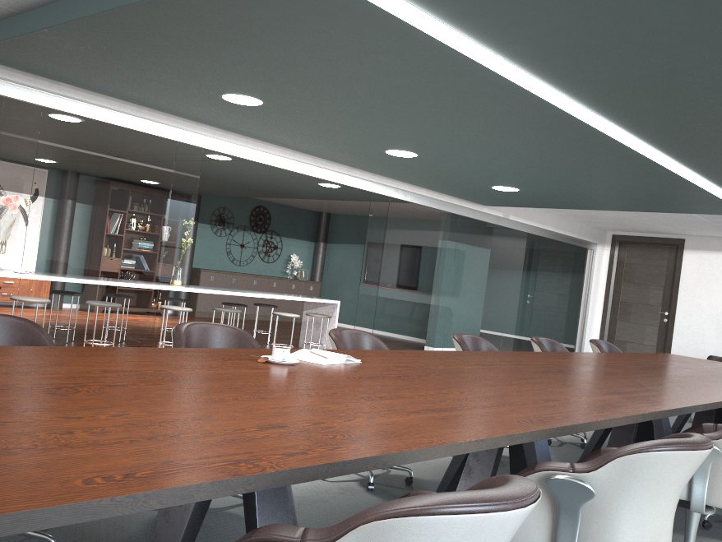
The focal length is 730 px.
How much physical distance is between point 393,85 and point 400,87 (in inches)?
1.9

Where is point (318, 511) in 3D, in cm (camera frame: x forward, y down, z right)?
(324, 107, -19)

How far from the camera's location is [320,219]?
14706 mm

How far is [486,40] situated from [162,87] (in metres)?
2.27

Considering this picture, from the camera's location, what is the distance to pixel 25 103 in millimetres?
4512

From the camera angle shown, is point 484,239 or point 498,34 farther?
point 484,239

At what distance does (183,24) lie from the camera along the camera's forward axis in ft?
10.1

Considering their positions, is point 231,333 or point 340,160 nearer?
point 231,333

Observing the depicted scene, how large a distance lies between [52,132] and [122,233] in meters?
0.83

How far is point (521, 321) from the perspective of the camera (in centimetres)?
954

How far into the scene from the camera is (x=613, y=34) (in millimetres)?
2622

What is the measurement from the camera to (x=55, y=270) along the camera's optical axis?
4.76 metres

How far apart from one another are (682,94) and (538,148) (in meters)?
1.57

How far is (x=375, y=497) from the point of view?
356 cm

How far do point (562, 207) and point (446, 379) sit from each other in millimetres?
5254

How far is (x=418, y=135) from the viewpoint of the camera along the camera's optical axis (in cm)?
483

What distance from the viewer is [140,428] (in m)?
1.46

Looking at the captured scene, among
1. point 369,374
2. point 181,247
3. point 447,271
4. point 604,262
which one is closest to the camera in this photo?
point 369,374

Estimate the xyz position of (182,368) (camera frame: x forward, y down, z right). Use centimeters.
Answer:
(227, 31, -56)

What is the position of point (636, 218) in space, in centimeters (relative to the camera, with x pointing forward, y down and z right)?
(910, -65, 340)

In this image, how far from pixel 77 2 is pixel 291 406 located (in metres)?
2.31

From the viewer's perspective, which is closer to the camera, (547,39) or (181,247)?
(547,39)

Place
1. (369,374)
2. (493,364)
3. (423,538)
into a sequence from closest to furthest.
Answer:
(423,538) < (369,374) < (493,364)
